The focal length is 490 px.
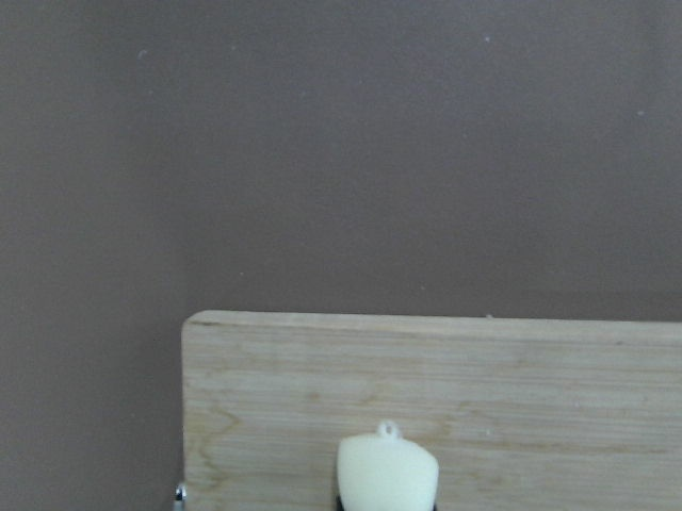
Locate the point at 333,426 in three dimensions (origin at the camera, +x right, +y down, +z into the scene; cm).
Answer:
(-0.3, 5.8, 16.5)

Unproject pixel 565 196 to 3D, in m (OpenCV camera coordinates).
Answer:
(0.078, -0.020, 0.173)

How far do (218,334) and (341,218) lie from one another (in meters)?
0.059

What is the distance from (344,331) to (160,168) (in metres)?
0.092

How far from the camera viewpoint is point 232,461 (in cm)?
16.9

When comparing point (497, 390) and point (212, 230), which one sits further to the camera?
point (212, 230)

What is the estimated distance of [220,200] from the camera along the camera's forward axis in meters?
0.183

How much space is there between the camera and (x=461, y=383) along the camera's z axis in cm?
16.1

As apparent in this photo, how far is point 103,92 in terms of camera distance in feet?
0.600

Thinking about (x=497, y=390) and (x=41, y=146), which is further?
(x=41, y=146)

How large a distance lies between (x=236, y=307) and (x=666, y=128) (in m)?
0.165

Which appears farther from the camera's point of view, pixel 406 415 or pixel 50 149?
pixel 50 149

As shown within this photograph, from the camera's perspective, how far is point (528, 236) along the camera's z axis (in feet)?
0.574

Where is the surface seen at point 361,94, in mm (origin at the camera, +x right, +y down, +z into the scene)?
(7, -57, 176)

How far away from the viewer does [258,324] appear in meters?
0.165

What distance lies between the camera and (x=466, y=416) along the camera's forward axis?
16.2 cm

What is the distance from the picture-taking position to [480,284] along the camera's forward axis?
0.177 metres

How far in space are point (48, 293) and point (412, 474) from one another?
15.1cm

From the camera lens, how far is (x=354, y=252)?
18.0 centimetres

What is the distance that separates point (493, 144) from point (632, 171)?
48mm

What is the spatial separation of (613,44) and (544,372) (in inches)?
4.49
